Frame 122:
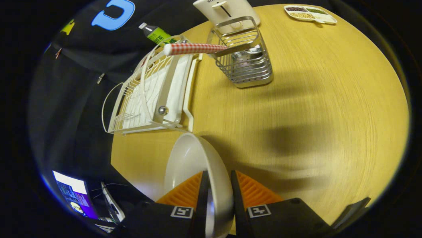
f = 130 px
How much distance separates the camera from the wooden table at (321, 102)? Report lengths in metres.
0.128
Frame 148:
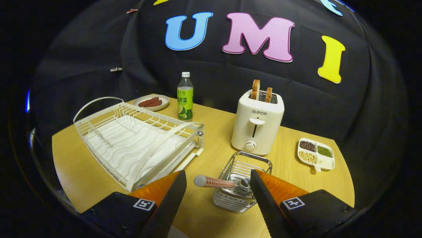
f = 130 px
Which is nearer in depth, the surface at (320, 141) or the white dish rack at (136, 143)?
white dish rack at (136, 143)
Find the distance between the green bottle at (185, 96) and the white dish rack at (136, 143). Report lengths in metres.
0.241
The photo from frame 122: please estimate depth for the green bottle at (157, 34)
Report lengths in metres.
0.337
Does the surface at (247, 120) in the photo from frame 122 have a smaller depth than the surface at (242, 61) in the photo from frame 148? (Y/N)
Y
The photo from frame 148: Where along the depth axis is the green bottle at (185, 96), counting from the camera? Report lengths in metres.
0.451
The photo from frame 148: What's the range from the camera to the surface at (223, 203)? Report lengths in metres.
0.170
